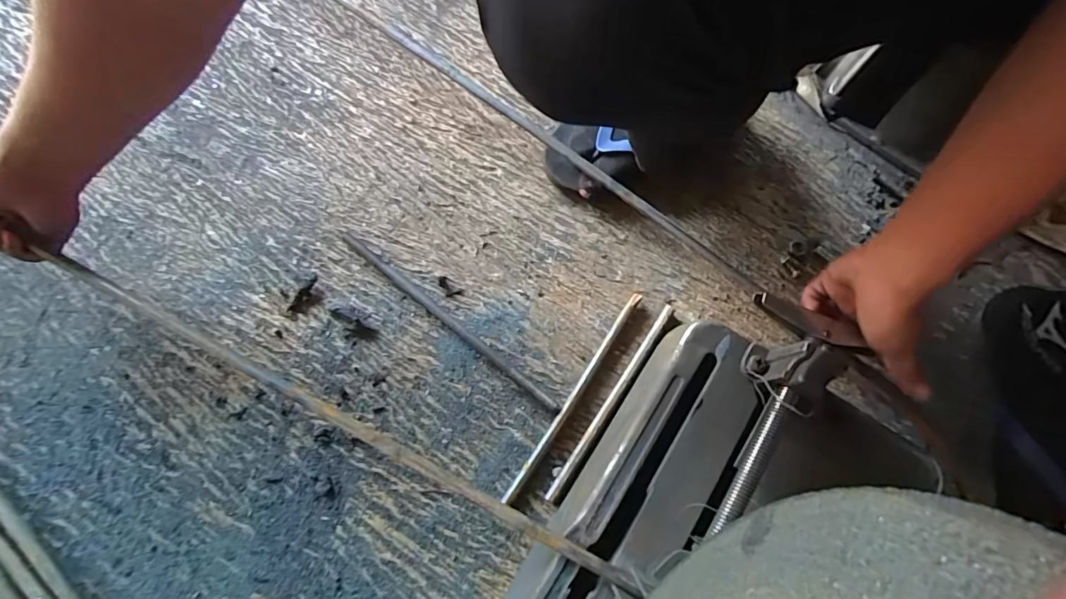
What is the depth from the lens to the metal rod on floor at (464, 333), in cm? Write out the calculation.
Opposite edges: (342, 233), (559, 411)
True size parallel to the image plane: about 29.5 cm
Apparent size = sqrt((559 - 342)^2 + (411 - 233)^2) = 281 px
Focal length: about 470 px
Depth = focal length * true size / apparent size = 470 * 29.5 / 281 = 49.3 cm
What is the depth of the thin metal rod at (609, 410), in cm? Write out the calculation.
Opposite edges: (674, 307), (550, 503)
True size parallel to the image plane: about 23.8 cm
Apparent size = sqrt((674 - 550)^2 + (503 - 307)^2) = 232 px
Depth = focal length * true size / apparent size = 470 * 23.8 / 232 = 48.2 cm
